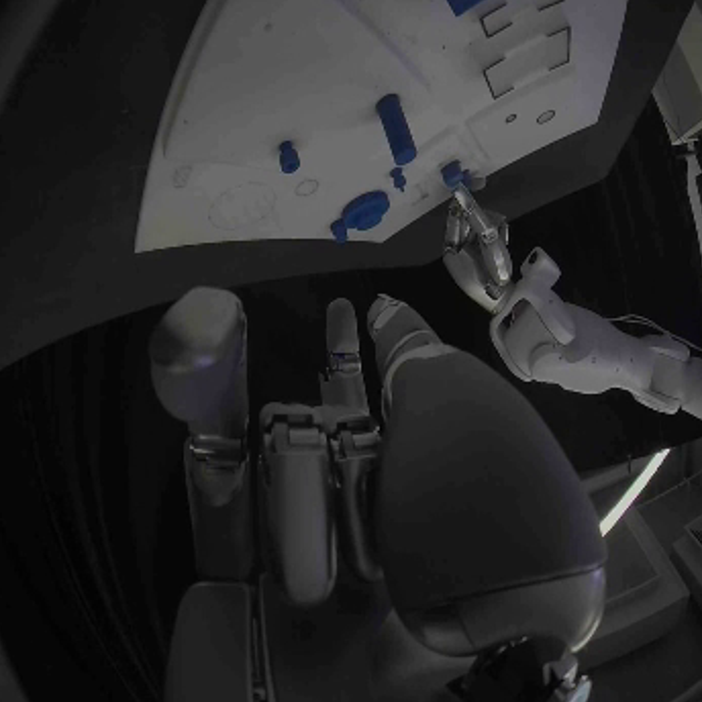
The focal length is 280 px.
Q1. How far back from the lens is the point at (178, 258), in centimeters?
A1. About 25.3 centimeters

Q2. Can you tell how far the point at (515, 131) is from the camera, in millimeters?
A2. About 233 millimeters

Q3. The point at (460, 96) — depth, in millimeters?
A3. About 181 millimeters

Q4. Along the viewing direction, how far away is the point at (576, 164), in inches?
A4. About 14.2 inches

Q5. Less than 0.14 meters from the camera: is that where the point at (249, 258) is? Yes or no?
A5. No

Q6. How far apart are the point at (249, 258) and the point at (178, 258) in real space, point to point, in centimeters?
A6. About 10.0 centimeters

